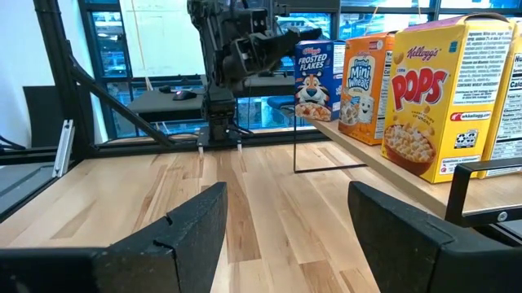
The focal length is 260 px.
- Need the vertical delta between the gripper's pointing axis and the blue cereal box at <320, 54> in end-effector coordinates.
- In the end effector frame, the vertical misalignment between the approach axis and the blue cereal box at <320, 54> is 1.9 inches up.
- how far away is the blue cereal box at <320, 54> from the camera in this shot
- As far as I can tell, the blue cereal box at <320, 54> is 16.1 inches from the camera.
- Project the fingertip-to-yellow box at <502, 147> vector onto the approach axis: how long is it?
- The remaining forward travel before the fingers are even with the yellow box at <502, 147> is 3.5 inches.
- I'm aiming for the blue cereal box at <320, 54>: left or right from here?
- To center on the blue cereal box at <320, 54>, the arm must translate right.
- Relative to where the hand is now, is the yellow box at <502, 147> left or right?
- With respect to the fingers, the yellow box at <502, 147> is located on the right.
